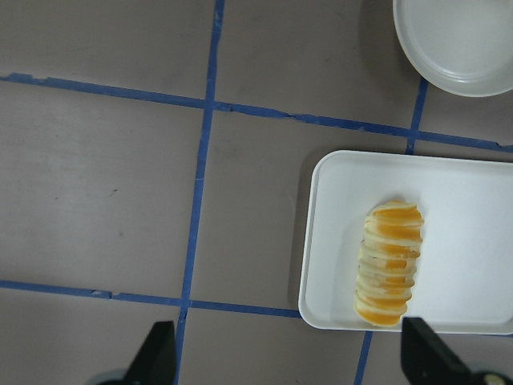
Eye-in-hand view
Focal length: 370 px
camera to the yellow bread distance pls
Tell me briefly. 41.6 centimeters.
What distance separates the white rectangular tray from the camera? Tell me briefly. 47.2 centimeters, roughly.
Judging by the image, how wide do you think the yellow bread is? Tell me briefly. Roughly 6.4 centimeters.
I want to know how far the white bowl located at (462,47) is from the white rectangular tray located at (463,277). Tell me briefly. Roughly 28.0 centimeters.
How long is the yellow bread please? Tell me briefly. I'd guess 14.8 centimeters.
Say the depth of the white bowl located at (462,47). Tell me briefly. 41.3 centimeters.
